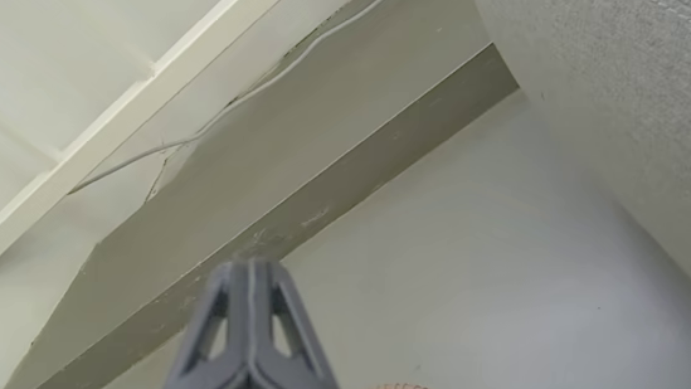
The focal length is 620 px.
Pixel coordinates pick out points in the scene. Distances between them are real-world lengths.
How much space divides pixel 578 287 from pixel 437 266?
144 millimetres

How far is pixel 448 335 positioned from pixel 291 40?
60.7 centimetres

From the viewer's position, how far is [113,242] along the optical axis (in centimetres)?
99.7

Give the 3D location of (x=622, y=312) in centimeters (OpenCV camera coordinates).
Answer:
(21.9, 9.7, 53.6)

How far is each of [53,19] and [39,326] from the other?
1.671 feet

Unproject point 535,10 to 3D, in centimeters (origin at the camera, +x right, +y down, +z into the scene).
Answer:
(10.2, -10.0, 36.7)

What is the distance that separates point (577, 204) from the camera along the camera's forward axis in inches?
24.52

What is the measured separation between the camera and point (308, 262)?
79.0 centimetres

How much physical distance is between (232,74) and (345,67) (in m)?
0.251

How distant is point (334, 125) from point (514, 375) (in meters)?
0.387

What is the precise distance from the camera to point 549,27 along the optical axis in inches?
14.09

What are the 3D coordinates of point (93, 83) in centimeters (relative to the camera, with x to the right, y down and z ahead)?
(-41.1, -18.3, 96.7)

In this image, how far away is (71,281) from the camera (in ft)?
3.320

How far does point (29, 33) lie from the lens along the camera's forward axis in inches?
34.98

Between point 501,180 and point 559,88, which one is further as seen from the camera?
point 501,180

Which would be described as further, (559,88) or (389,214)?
(389,214)

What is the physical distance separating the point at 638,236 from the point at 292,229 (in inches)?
15.41

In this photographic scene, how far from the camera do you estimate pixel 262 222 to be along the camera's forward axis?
31.01 inches

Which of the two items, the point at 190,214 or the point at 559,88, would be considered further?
the point at 190,214

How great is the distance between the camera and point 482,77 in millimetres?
743

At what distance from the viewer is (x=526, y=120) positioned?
2.367ft
